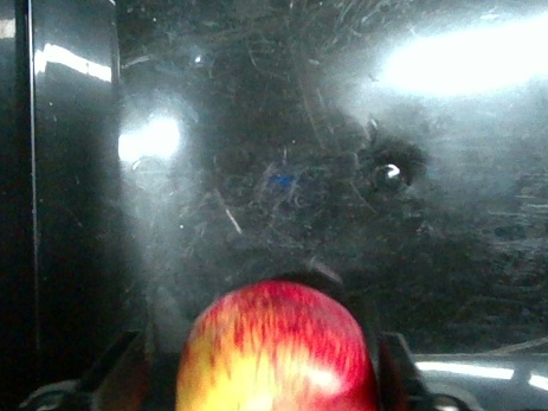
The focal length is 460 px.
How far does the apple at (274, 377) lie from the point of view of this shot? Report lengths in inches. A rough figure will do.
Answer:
5 in.
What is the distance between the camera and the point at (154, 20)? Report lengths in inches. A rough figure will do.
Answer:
7 in.
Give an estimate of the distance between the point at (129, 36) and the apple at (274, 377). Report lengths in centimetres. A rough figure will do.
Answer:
15 cm.
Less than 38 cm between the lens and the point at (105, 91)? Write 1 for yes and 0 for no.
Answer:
1
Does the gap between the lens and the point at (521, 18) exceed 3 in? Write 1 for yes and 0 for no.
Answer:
1
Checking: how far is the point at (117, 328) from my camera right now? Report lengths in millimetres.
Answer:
199 mm.
